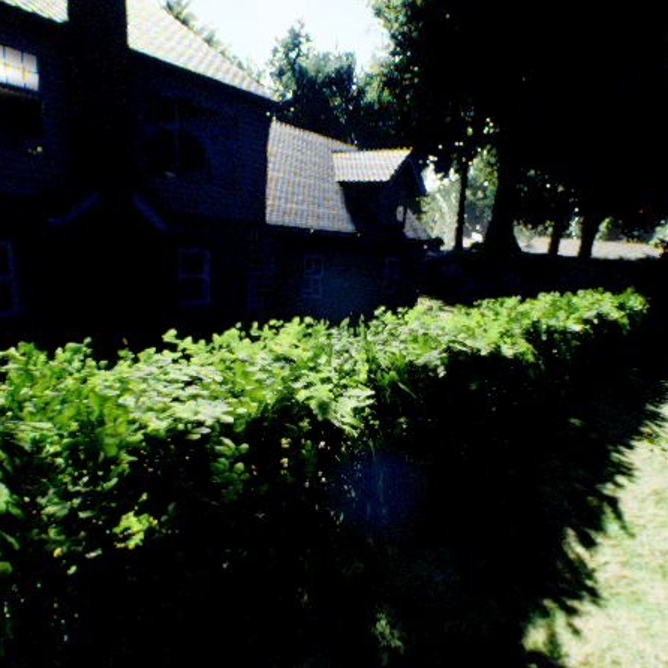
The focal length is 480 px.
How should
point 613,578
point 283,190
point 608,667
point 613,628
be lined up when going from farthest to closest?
point 283,190, point 613,578, point 613,628, point 608,667

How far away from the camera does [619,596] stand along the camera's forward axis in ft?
16.6

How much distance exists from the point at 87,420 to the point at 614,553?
20.8 ft

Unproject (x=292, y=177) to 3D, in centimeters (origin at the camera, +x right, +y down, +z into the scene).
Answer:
(-153, -588, 1913)

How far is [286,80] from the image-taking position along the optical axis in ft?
215

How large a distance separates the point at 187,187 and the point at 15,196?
4.19 metres

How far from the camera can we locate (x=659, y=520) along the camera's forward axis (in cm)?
639

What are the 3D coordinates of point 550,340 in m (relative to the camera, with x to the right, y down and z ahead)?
(3.93, 0.15, 8.55)

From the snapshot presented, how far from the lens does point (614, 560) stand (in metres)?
5.67

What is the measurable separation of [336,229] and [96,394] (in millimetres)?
16129

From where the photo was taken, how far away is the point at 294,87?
68150 mm

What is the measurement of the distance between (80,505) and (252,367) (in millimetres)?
2261

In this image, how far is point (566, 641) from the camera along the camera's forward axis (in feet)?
14.2

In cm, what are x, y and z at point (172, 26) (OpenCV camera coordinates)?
(-439, -838, 1434)

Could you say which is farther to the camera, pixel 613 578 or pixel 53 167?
pixel 53 167

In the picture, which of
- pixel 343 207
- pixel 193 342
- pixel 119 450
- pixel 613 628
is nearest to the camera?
pixel 119 450

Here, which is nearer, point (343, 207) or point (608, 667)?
point (608, 667)

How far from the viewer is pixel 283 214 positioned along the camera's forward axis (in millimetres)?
16720

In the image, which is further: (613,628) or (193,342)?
(193,342)

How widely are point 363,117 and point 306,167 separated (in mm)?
44090

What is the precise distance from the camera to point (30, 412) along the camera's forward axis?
116 inches

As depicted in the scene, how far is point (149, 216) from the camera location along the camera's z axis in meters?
12.3

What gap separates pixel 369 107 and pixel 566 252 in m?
32.4
